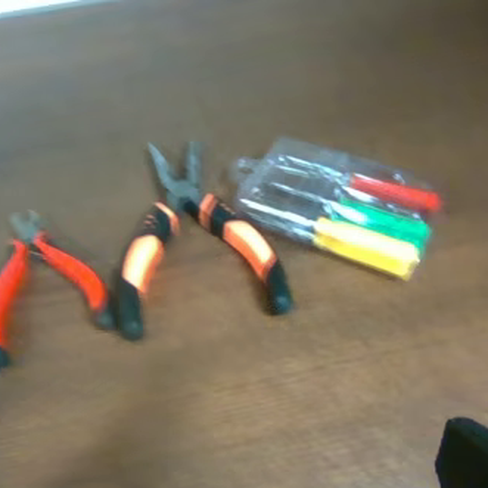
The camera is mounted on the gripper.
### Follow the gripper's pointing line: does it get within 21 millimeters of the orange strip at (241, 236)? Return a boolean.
false

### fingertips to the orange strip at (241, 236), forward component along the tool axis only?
0.188 meters.

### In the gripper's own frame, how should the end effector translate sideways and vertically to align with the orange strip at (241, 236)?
Right by 0.017 meters, then down by 0.030 meters.

